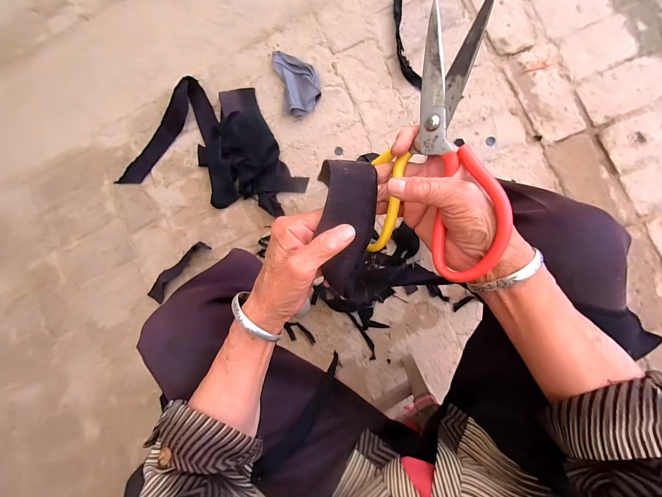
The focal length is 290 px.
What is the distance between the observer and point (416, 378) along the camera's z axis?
0.600 m

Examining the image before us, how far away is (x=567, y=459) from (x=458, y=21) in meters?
0.905

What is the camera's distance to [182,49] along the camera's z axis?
829mm

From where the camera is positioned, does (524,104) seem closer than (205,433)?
No

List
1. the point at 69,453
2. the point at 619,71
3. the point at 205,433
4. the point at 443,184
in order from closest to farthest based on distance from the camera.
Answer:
the point at 443,184
the point at 205,433
the point at 619,71
the point at 69,453

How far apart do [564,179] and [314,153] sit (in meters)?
0.618

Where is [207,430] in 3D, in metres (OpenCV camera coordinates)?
(-0.113, 0.166, 0.263)

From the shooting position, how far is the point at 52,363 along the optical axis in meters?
0.852

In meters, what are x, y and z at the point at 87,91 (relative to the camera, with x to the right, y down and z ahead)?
(-0.727, -0.468, 0.857)

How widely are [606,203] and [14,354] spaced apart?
1.714 metres

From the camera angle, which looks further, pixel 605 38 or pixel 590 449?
pixel 605 38

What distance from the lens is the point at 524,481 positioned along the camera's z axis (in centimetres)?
30.8

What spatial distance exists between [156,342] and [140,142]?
2.465 feet

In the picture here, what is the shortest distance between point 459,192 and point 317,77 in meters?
0.686

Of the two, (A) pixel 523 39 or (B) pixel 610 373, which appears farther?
(A) pixel 523 39

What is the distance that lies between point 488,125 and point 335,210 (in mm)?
662

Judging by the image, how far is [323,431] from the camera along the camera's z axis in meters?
0.356

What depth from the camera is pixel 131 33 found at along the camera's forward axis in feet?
2.800

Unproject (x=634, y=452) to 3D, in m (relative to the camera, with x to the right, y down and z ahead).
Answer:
(0.218, 0.146, 0.206)

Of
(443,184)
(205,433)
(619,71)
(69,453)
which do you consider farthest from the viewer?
(69,453)

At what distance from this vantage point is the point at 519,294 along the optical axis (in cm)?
23.3

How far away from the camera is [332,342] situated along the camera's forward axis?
756 mm

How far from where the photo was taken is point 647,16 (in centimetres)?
67.7
